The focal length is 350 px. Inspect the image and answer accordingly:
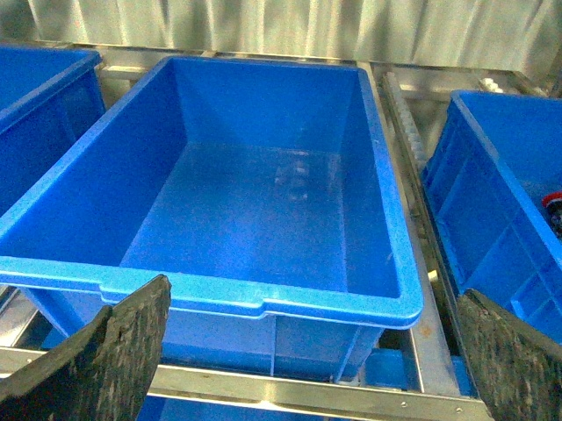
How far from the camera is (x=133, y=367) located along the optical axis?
8.1 centimetres

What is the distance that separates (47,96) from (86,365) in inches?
23.46

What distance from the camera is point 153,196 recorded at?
58.3 centimetres

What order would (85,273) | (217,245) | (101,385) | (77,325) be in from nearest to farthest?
(101,385) → (85,273) → (77,325) → (217,245)

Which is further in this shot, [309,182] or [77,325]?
[309,182]

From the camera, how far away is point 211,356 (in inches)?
14.27

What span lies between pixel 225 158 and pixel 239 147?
0.049m

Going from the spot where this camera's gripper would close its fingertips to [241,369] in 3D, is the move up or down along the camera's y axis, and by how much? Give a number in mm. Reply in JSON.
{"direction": "down", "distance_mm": 144}

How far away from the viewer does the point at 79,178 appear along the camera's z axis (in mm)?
373

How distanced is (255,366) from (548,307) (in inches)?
11.23

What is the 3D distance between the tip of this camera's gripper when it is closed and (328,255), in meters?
0.421

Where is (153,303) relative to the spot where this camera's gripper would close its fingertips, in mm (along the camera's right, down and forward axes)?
(-41, 1, -13)

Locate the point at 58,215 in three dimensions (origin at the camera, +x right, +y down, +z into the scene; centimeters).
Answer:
(-22.1, -0.1, 34.5)

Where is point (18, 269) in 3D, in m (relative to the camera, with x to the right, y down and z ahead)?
(-0.195, 0.040, 0.257)

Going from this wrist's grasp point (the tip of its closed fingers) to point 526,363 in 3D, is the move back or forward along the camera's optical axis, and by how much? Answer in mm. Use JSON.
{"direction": "back", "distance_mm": 25}

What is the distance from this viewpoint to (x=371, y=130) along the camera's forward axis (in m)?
0.476

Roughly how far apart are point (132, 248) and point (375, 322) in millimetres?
383

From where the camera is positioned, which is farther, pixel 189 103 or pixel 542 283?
pixel 189 103

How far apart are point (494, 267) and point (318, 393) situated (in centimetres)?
24.5

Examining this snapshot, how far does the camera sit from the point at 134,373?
0.082 meters

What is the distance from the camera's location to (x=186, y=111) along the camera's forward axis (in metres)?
0.693

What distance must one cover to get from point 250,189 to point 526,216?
1.362ft

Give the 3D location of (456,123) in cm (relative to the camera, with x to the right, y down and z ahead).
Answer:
(27.7, -14.8, 55.1)

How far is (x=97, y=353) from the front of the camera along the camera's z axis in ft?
0.230

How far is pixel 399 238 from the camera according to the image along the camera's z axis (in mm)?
308

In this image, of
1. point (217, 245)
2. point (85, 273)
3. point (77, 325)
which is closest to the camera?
point (85, 273)
